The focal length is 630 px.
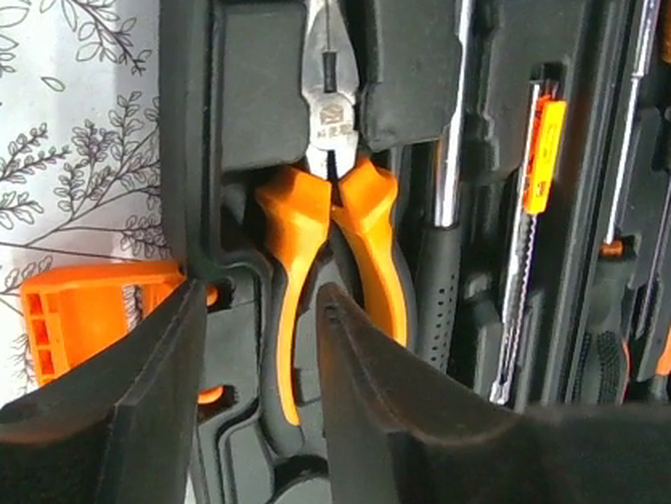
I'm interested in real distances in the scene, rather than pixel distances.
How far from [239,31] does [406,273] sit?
0.310 ft

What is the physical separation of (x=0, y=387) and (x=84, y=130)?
7.3 cm

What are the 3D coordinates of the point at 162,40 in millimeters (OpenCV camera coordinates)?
(-41, -50, 141)

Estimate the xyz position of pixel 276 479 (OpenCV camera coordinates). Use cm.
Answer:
(-1.9, 7.0, 19.6)

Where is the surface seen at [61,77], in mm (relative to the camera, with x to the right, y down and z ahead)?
(-66, -42, 142)

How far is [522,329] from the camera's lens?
9.39 inches

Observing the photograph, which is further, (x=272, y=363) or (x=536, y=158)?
(x=536, y=158)

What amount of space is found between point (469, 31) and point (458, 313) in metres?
0.098

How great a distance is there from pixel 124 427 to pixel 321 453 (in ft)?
0.466

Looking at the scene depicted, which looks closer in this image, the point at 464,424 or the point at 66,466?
the point at 66,466

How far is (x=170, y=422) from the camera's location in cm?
10.4

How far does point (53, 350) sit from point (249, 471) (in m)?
0.067

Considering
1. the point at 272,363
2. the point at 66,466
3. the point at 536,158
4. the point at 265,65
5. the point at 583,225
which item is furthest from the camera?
the point at 583,225

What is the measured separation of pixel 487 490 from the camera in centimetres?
4.8

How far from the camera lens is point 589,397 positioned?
0.276 meters

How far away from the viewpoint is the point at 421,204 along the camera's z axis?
197 mm

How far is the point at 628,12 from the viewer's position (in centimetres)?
20.1

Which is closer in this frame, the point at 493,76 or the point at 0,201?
the point at 0,201

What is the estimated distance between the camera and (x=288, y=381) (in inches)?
7.11

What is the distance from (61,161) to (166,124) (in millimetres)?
30

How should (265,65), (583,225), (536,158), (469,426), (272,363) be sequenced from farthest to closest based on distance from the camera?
(583,225) > (536,158) > (272,363) > (265,65) > (469,426)

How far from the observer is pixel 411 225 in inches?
7.87

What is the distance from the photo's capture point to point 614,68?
0.673 ft
